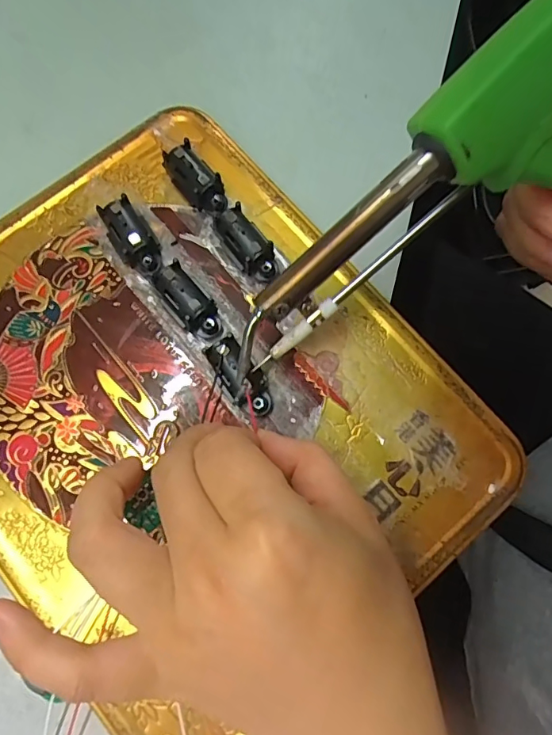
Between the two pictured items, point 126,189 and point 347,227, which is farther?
point 126,189

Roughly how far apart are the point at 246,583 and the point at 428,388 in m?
0.123

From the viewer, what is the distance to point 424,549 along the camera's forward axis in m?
0.198

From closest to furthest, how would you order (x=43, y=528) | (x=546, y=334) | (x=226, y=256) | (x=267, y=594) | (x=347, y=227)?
(x=267, y=594), (x=347, y=227), (x=43, y=528), (x=226, y=256), (x=546, y=334)

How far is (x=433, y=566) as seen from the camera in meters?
0.197

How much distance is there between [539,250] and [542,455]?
19.9 centimetres

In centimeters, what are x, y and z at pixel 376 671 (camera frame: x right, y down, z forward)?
(2.7, 8.2, 13.4)

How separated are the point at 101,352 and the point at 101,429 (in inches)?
1.31

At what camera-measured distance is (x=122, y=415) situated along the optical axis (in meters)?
0.208

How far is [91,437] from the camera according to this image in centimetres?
20.5

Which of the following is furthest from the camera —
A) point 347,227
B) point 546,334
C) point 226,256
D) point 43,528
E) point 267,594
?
point 546,334

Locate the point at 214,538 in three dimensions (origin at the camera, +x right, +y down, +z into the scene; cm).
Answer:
(-1.6, 4.5, 13.2)

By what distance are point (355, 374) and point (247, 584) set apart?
0.110m

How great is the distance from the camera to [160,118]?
243 mm

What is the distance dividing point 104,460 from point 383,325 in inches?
5.18

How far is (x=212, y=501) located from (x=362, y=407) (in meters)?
0.091

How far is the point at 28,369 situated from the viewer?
211 mm

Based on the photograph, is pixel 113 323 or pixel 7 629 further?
pixel 113 323

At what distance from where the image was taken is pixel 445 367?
216 mm

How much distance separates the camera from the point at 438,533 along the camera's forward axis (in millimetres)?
200

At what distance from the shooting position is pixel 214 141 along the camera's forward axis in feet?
0.789

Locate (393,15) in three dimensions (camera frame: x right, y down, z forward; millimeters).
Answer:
(64, -191, 271)

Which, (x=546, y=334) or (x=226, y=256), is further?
(x=546, y=334)
